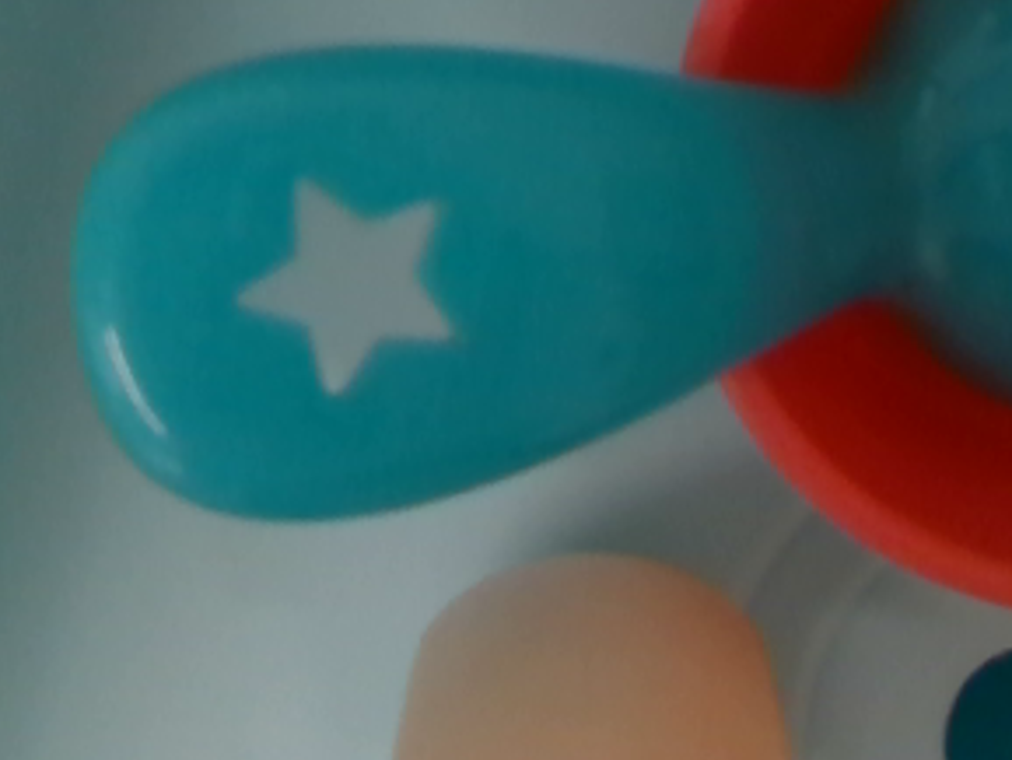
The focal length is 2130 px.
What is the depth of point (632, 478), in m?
0.18
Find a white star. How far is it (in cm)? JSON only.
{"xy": [351, 288], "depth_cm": 12.3}
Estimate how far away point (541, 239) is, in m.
0.12
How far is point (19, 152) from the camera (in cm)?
16.8
